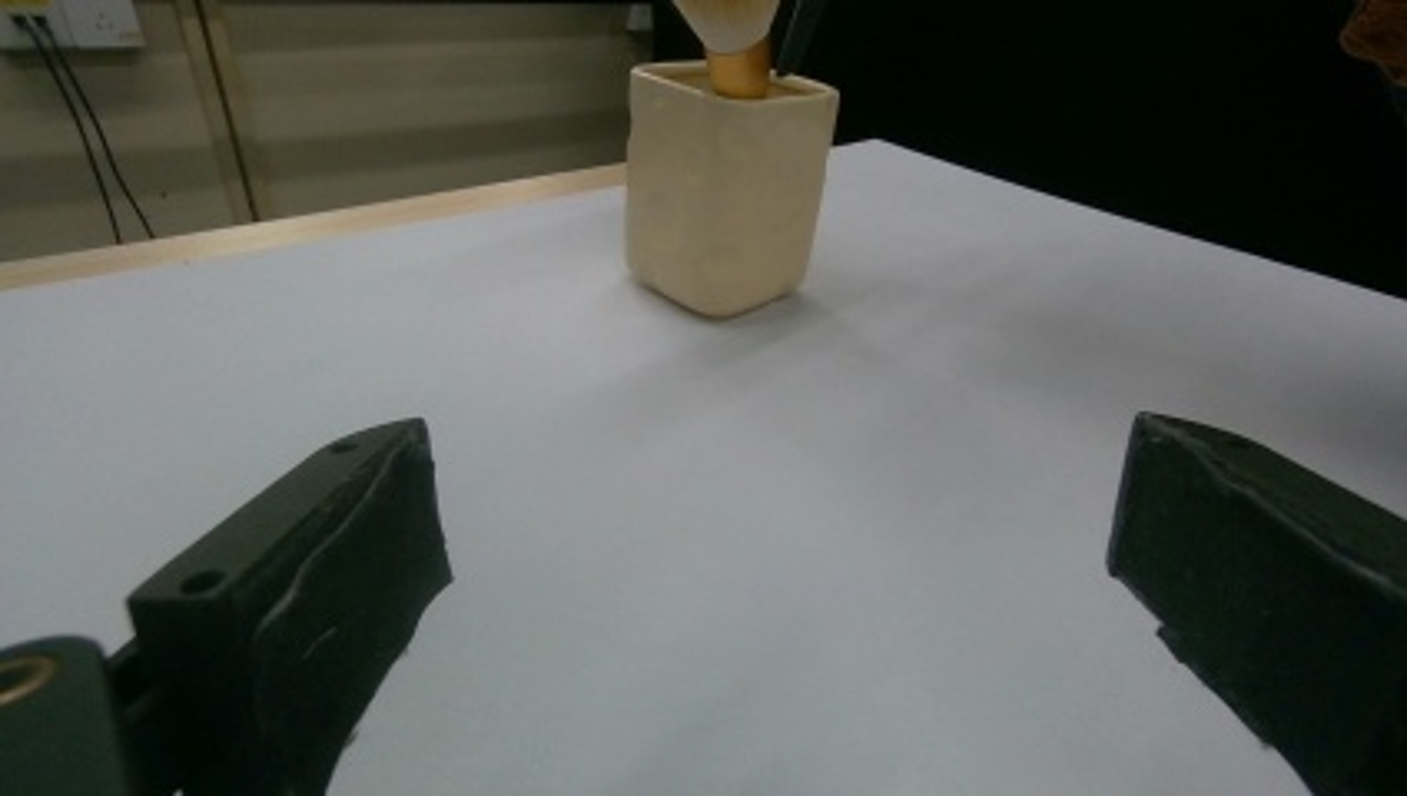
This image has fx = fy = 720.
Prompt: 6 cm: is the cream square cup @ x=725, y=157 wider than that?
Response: Yes

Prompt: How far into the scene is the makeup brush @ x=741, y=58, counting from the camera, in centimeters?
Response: 29.2 cm

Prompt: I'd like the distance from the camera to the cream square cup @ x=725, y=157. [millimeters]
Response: 317 mm

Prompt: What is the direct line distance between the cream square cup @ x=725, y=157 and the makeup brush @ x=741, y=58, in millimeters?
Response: 41 mm

